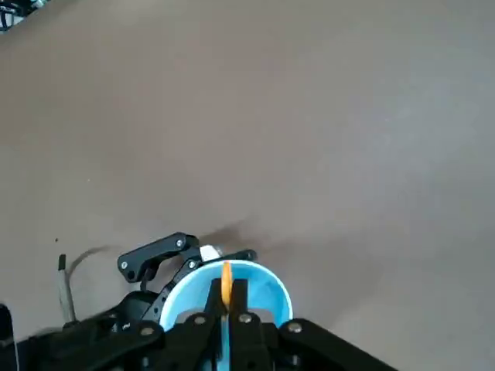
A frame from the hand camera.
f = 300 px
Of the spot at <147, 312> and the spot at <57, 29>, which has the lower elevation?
The spot at <57, 29>.
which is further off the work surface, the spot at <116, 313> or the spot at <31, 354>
The spot at <31, 354>.
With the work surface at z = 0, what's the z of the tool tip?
About 112 mm.
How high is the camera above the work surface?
About 268 mm.
